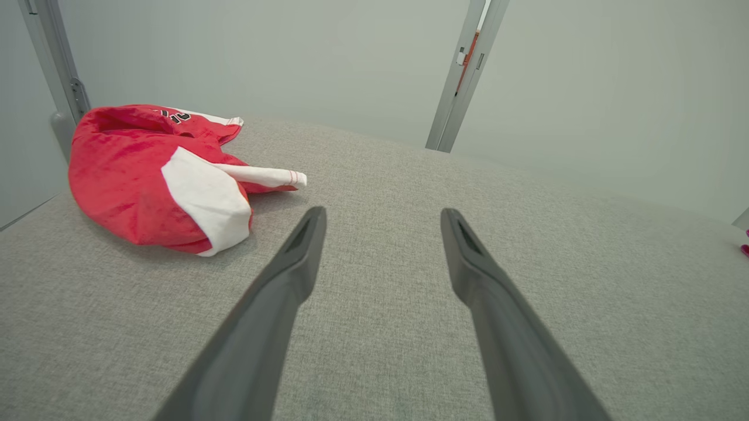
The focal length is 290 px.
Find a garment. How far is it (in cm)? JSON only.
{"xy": [160, 187], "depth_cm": 18.6}
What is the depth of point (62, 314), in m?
0.163
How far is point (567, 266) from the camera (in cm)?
27.4
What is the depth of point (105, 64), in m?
0.735
